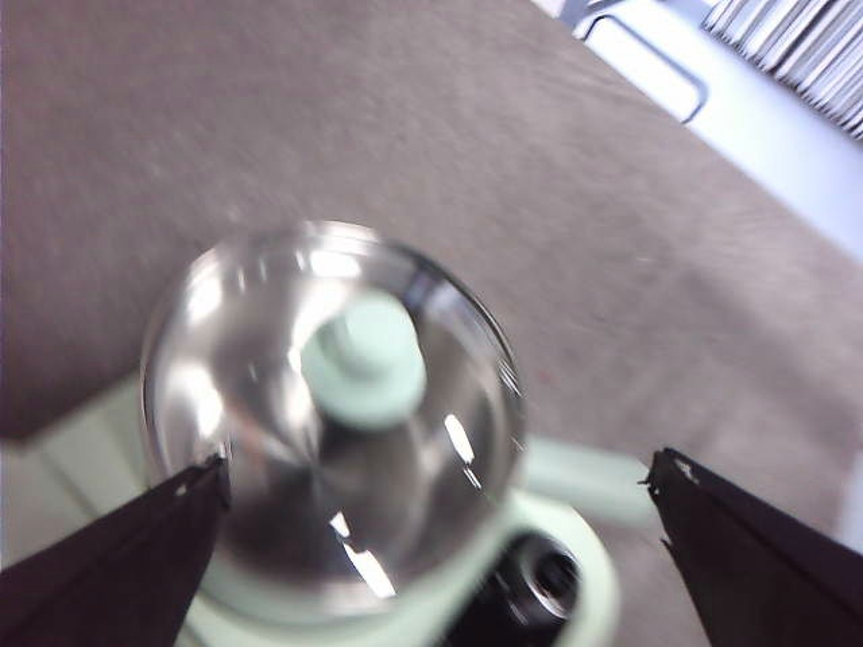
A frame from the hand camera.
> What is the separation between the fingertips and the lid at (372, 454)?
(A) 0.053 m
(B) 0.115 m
B
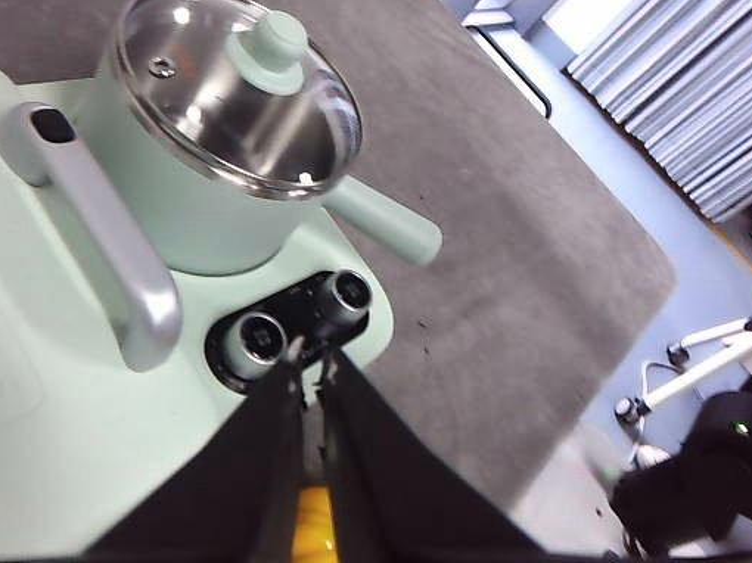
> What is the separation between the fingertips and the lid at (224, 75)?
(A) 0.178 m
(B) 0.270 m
B
